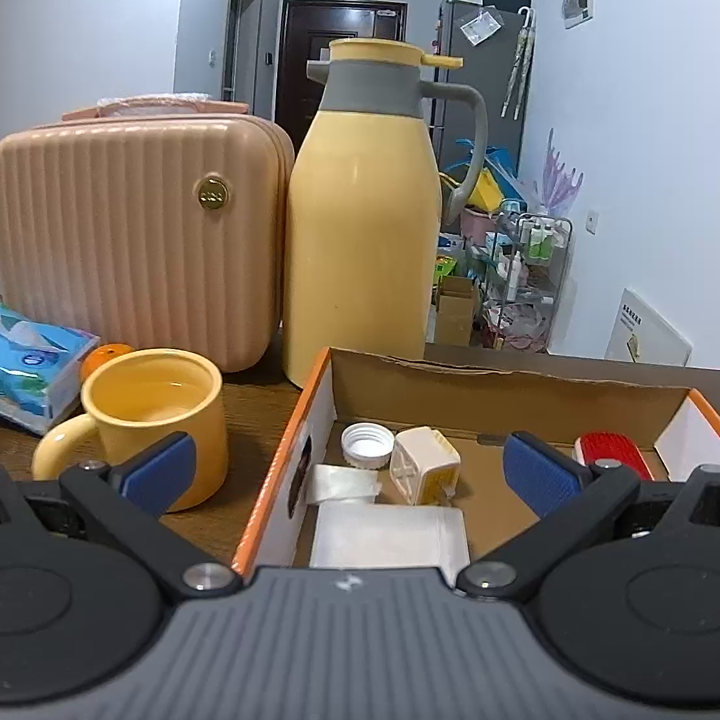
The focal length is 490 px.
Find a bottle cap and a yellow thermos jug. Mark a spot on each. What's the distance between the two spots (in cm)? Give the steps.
Bottle cap: pixel (368, 443), depth ≈ 35.2 cm
Yellow thermos jug: pixel (363, 222), depth ≈ 37.5 cm
Difference in the image plane ≈ 16.8 cm
Depth difference = 37.5 − 35.2 = 2.3 cm
Total distance = √(difference in the image plane² + depth difference²) = √(16.8² + 2.3²) = 17.0 cm
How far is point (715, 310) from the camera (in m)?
0.904
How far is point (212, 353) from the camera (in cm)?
42.1
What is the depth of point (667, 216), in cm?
113.1
